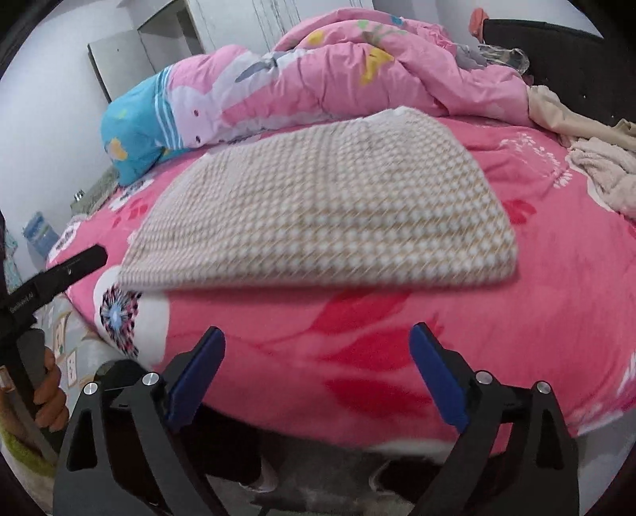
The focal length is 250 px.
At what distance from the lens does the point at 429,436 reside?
133mm

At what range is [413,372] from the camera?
14.9 centimetres

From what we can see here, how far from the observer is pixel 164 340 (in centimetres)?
22.1

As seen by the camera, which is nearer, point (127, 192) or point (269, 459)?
point (269, 459)

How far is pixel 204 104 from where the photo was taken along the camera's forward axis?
489 mm

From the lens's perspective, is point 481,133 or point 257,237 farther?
point 481,133

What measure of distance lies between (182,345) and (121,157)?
0.836m

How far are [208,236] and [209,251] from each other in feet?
0.092

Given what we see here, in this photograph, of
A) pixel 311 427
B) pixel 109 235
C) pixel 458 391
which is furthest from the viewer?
pixel 109 235

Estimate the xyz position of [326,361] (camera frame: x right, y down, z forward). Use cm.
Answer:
(0.8, 7.3, 17.1)

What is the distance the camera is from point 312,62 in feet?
1.352

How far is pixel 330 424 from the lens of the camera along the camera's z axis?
0.519 feet

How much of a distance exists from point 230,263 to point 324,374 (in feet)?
0.392

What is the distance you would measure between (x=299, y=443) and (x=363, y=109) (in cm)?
85.0

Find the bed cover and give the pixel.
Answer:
(557, 301)

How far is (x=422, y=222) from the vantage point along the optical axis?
0.626ft

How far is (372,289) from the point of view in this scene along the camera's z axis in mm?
193

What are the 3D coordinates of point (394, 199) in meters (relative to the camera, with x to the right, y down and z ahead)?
(0.070, -0.056, 0.204)
